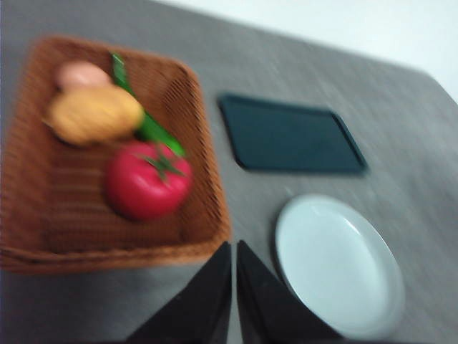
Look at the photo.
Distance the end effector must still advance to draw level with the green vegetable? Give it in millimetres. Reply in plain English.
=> Still 283 millimetres.
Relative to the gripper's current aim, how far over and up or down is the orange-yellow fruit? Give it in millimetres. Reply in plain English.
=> Shift 143 millimetres left and 8 millimetres up.
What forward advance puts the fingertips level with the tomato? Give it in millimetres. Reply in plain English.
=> Still 171 millimetres.
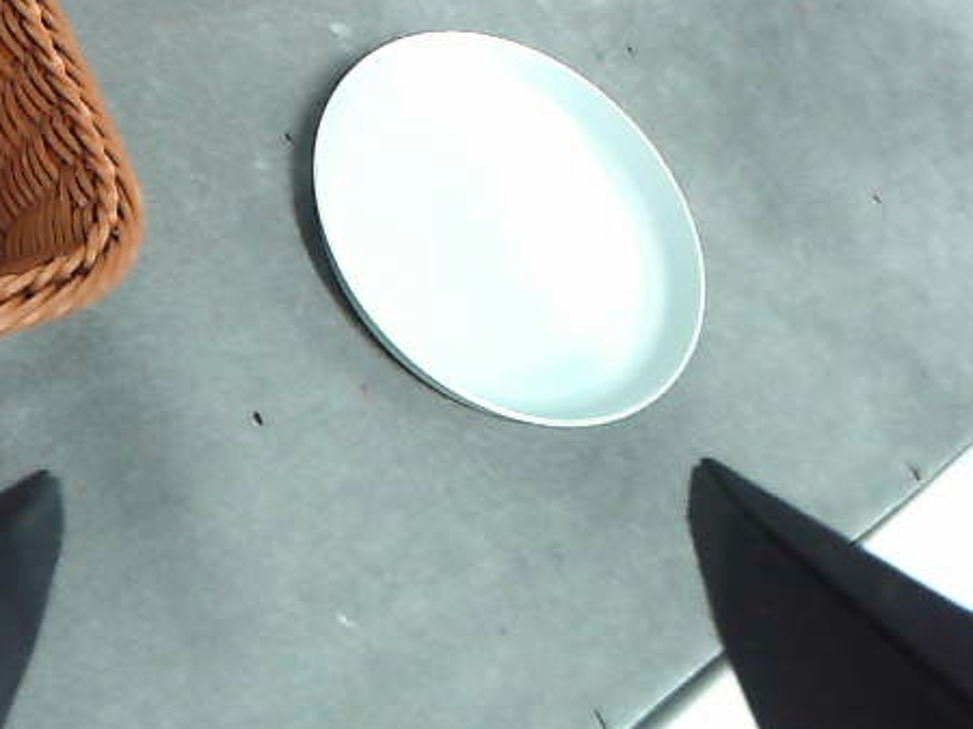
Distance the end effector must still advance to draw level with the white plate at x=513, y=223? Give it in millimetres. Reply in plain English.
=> Still 303 millimetres.
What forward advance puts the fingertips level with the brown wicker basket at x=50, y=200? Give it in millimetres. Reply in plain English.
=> Still 183 millimetres.
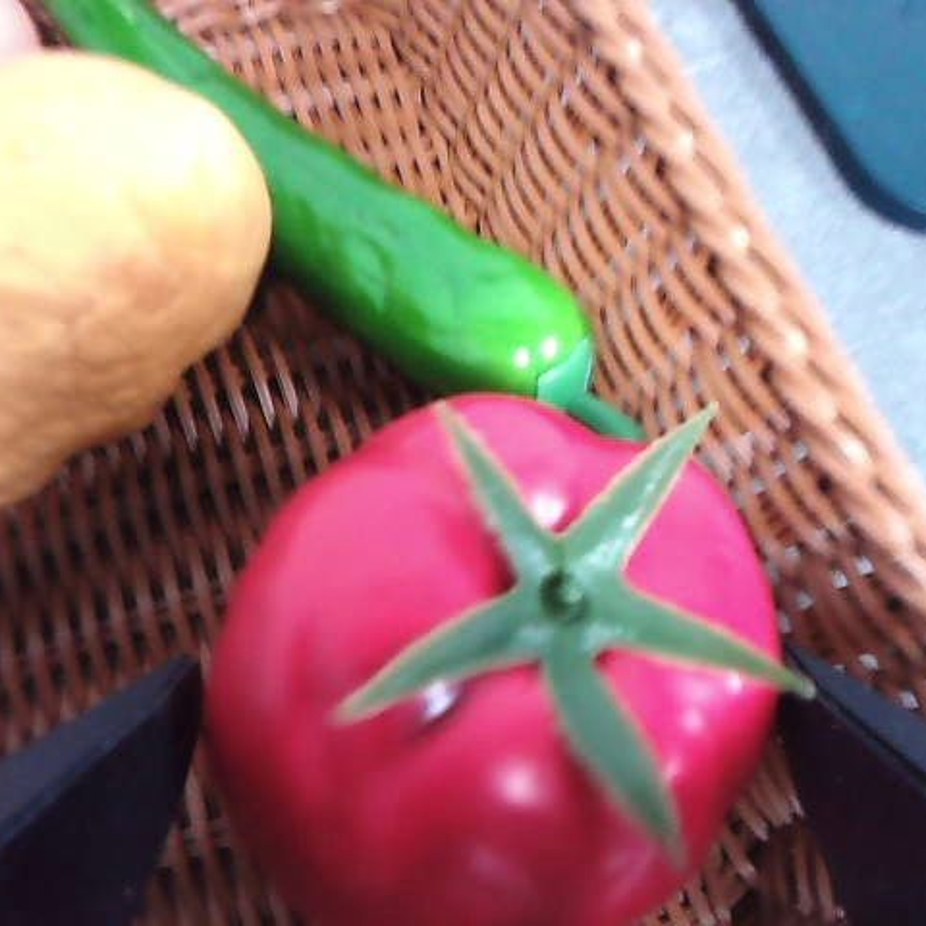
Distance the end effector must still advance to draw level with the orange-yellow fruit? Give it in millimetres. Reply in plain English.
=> Still 36 millimetres.
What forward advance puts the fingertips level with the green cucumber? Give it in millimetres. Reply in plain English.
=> Still 73 millimetres.
